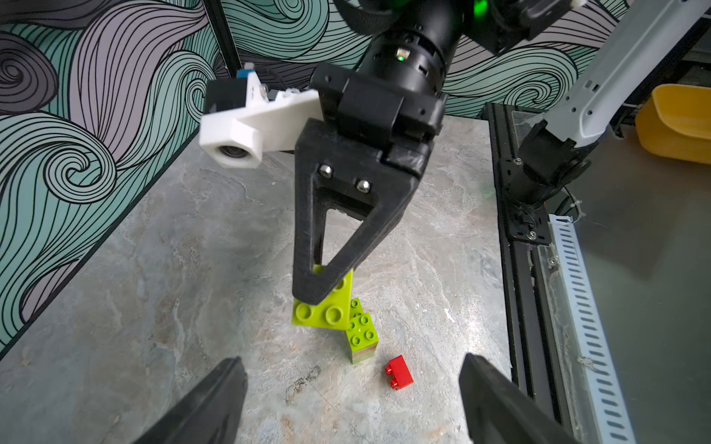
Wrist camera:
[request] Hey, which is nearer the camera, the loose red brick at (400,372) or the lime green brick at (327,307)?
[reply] lime green brick
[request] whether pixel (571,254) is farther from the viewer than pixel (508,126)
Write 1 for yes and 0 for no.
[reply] 0
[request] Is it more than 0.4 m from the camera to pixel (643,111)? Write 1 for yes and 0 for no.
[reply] 1
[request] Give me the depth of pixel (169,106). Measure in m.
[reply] 0.586
